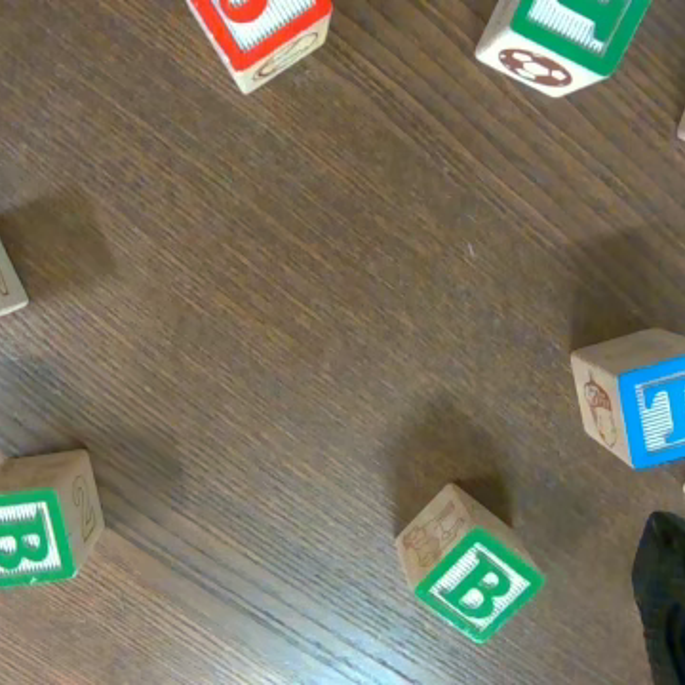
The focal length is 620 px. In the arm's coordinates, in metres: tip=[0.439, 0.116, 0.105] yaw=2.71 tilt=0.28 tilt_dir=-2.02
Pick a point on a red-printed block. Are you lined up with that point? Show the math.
Red-printed block: pixel (265, 31)
Going straight down, the gripper lands at: (290, 385)
Offset right in the image ≈ -0.007 m
Offset up in the image ≈ 0.099 m
Image right, in the arm's axes = (cos(yaw), sin(yaw)) = (cos(2.71), sin(2.71)) = (-0.908, 0.418)
Image up, in the arm's axes = (-sin(yaw), cos(yaw)) = (-0.418, -0.908)
Move = offset right × image right + offset up × image up = -0.007 × (-0.908, 0.418) + 0.099 × (-0.418, -0.908) = (-0.035, -0.093) m
New position = tip + move = (0.439, 0.116) + (-0.035, -0.093) = (0.404, 0.023) m
Distance to move = √((-0.035)² + (-0.093)²) = 0.099 m
Lined up (within 0.02 m)? 0.099 ≥ 0.02, so no
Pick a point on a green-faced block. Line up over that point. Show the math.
Green-faced block: pixel (472, 573)
Going straight down, the gripper lands at: (290, 385)
Offset right in the image ≈ 0.056 m
Offset up in the image ≈ -0.051 m
Image right, in the arm's axes = (cos(yaw), sin(yaw)) = (cos(2.71), sin(2.71)) = (-0.908, 0.418)
Image up, in the arm's axes = (-sin(yaw), cos(yaw)) = (-0.418, -0.908)
Move = offset right × image right + offset up × image up = 0.056 × (-0.908, 0.418) + (-0.051) × (-0.418, -0.908) = (-0.030, 0.070) m
New position = tip + move = (0.439, 0.116) + (-0.030, 0.070) = (0.409, 0.186) m
Distance to move = √((-0.030)² + 0.070²) = 0.076 m
Lined up before moving (within 0.02 m)? 0.076 ≥ 0.02, so no
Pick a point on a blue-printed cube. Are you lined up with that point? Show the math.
Blue-printed cube: pixel (649, 377)
Going straight down, the gripper lands at: (290, 385)
Offset right in the image ≈ 0.102 m
Offset up in the image ≈ 0.010 m
Image right, in the arm's axes = (cos(yaw), sin(yaw)) = (cos(2.71), sin(2.71)) = (-0.908, 0.418)
Image up, in the arm's axes = (-sin(yaw), cos(yaw)) = (-0.418, -0.908)
Move = offset right × image right + offset up × image up = 0.102 × (-0.908, 0.418) + 0.010 × (-0.418, -0.908) = (-0.097, 0.034) m
New position = tip + move = (0.439, 0.116) + (-0.097, 0.034) = (0.342, 0.150) m
Distance to move = √((-0.097)² + 0.034²) = 0.103 m
Lined up (within 0.02 m)? 0.103 ≥ 0.02, so no
